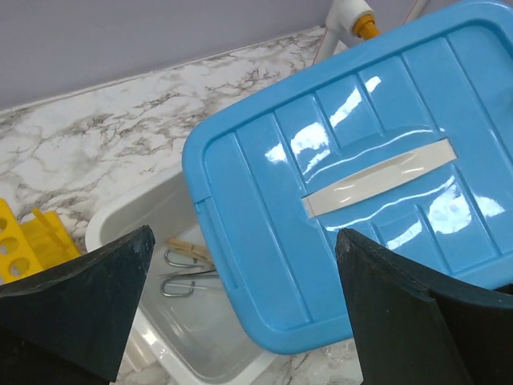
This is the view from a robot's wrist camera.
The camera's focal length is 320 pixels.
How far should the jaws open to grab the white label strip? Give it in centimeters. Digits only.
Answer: 2.4
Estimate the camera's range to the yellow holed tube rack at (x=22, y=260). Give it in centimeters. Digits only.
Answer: 37.1
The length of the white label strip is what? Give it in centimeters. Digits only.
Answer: 13.5
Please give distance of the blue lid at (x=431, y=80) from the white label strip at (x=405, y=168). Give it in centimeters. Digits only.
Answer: 8.3
